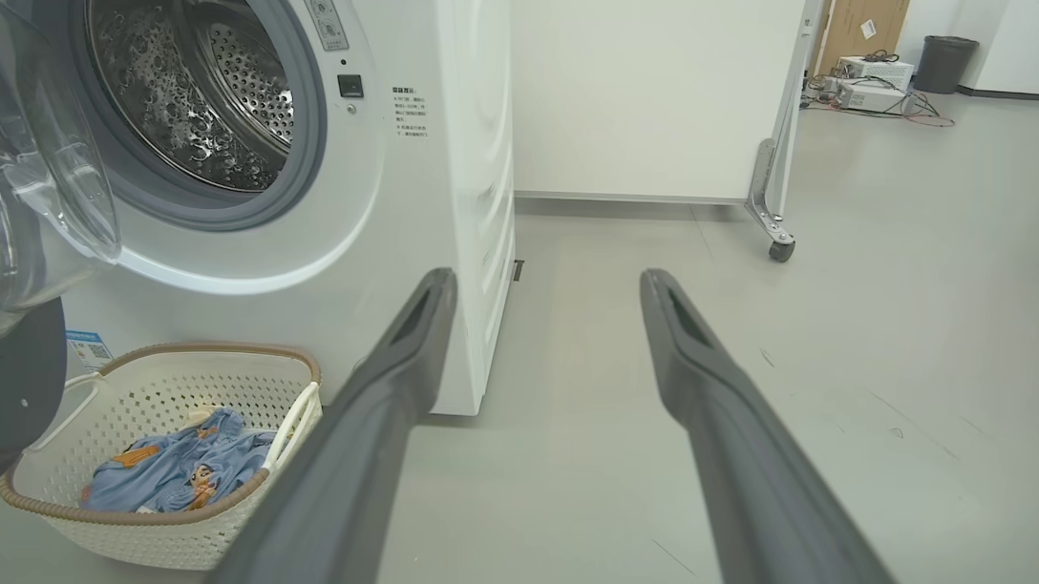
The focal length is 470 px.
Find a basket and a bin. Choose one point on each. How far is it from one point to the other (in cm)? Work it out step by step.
Basket: pixel (139, 541), depth ≈ 45.6 cm
Bin: pixel (945, 61), depth ≈ 245.4 cm
Difference in the image plane ≈ 297.7 cm
Depth difference = 245.4 − 45.6 = 199.8 cm
Distance = √(difference in the image plane² + depth difference²) = √(297.7² + 199.8²) = 358.5 cm
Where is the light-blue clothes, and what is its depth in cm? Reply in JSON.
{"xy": [176, 470], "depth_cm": 53.9}
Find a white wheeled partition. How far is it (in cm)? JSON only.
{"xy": [663, 40], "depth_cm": 100.2}
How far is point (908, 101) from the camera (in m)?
2.153
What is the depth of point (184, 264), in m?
0.581
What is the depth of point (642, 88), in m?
1.059
